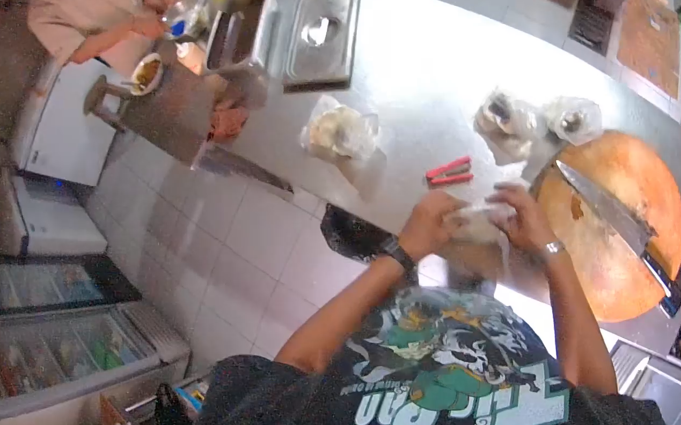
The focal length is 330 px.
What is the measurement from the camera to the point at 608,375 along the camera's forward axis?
31.5 cm

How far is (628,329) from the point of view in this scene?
0.482 metres

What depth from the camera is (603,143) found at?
1.618 feet

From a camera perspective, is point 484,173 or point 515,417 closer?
point 515,417

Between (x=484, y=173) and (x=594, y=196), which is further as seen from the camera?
(x=484, y=173)

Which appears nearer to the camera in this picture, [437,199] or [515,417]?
[515,417]

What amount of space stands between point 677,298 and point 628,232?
270 mm

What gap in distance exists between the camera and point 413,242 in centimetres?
50.5

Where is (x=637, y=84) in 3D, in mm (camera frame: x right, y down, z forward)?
(1508, -690, 1096)

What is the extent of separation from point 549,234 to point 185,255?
1809 millimetres

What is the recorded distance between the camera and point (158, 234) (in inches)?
70.45

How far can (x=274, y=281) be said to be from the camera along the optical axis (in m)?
1.548

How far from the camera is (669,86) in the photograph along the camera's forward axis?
1016mm

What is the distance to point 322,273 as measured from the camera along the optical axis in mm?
1455

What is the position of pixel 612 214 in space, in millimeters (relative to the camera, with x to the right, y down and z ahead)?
(511, 6, 472)

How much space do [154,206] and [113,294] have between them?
640mm

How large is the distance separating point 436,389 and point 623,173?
567mm

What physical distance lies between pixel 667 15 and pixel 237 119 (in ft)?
8.225

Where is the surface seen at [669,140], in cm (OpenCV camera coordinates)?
(74.1, -17.1, 45.6)

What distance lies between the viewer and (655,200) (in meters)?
0.438

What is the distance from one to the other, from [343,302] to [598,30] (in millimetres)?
1862
